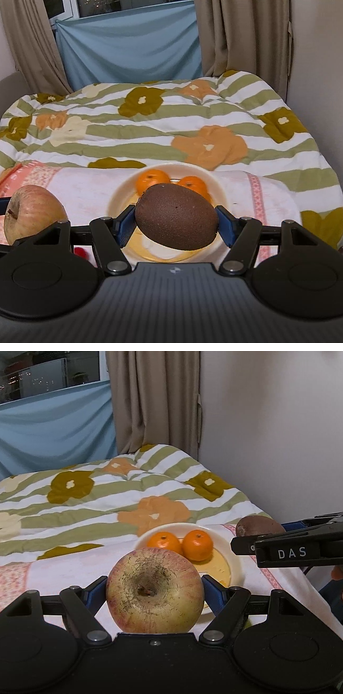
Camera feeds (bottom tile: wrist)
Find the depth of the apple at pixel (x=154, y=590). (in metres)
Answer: It's about 0.120 metres away.
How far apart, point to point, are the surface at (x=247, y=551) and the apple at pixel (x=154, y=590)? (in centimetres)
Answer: ~9.7 centimetres
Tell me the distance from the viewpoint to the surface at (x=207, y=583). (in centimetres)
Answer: Looks like 12.9 centimetres.
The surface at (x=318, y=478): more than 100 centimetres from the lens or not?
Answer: no
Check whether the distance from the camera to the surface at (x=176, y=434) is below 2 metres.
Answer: yes
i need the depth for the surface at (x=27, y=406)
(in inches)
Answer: 35.9 inches.
